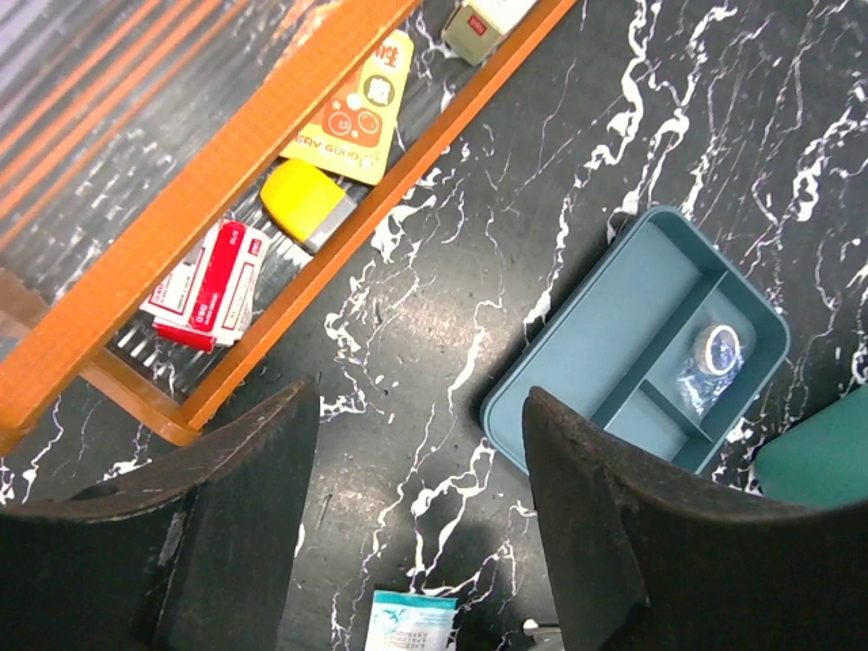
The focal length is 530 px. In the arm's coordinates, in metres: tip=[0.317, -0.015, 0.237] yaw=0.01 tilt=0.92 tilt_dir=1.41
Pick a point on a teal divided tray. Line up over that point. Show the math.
Teal divided tray: pixel (610, 356)
Going straight down, the gripper lands at: (357, 367)
Offset right in the picture: about 0.188 m
Offset up in the picture: about 0.007 m
Picture right, in the arm's axes = (cos(yaw), sin(yaw)) = (cos(0.01), sin(0.01)) = (1.000, 0.010)
Picture up, in the arm's axes = (-sin(yaw), cos(yaw)) = (-0.010, 1.000)
Move = offset right * picture right + offset up * picture up = 0.188 * (1.000, 0.010) + 0.007 * (-0.010, 1.000) = (0.188, 0.009) m
Goal = tip + move = (0.317, -0.015) + (0.188, 0.009) = (0.505, -0.006) m
Length of the move = sqrt(0.188^2 + 0.009^2) = 0.188 m
Lined up to begin with (within 0.02 m)? 0.188 >= 0.02, so no
